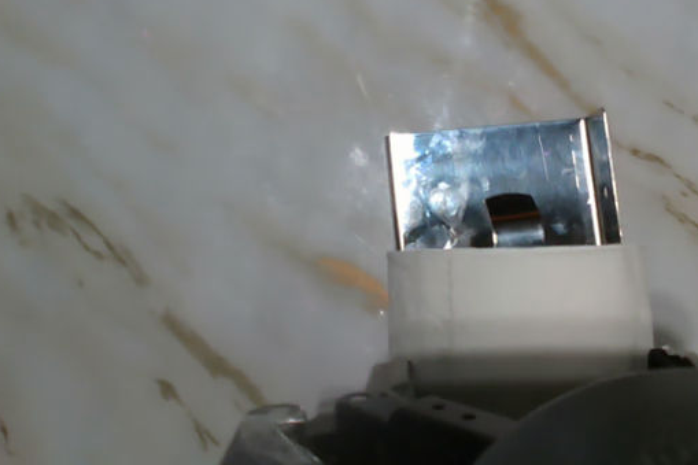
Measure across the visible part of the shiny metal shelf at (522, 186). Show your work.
Real size ≈ 10.5 cm
Opposite edges: (391, 198), (612, 178)
Size in the image = sqrt((612 - 391)^2 + (198 - 178)^2) = 222 px
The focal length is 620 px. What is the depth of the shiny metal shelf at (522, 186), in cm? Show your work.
Depth = focal length * real size / size in the image = 620 * 10.5 / 222 = 29.3 cm
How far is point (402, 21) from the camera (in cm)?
30.1
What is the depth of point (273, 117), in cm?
29.7
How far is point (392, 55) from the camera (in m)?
0.30
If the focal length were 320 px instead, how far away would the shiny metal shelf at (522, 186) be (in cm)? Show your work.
Depth = focal length * real size / size in the image = 320 * 10.5 / 222 = 15.1 cm
